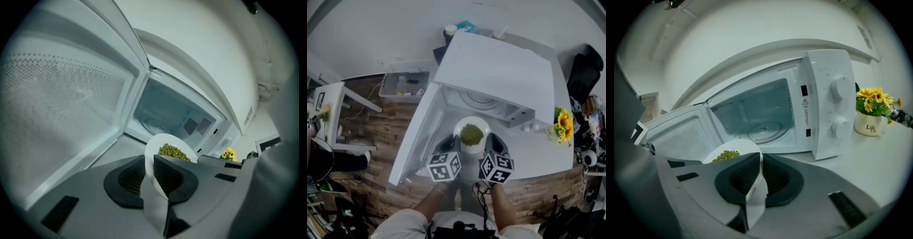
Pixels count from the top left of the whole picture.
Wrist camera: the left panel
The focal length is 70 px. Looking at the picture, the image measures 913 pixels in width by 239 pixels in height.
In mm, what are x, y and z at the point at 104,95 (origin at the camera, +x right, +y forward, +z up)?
(-74, 101, 41)

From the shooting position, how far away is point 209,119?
0.238 metres

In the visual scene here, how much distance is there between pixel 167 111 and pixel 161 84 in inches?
11.46

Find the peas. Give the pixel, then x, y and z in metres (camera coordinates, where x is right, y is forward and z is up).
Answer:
(174, 151), at (0.054, 0.143, -0.069)

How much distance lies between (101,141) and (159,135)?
13.2 centimetres

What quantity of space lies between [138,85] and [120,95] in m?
0.058

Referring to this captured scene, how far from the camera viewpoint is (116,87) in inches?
4.56

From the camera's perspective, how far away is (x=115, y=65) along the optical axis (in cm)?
7.8

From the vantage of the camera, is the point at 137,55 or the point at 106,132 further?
the point at 106,132

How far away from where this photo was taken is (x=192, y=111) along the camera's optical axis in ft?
1.288

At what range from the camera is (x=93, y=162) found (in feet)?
0.415

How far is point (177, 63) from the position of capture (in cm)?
66.8

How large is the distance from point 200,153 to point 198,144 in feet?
0.170

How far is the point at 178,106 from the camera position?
44.2 centimetres

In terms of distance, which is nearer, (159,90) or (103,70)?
(103,70)

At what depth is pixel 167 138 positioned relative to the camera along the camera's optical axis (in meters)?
0.160

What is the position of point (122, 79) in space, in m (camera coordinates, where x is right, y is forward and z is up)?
(-0.050, 0.115, 0.077)

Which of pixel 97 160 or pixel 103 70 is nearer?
pixel 103 70
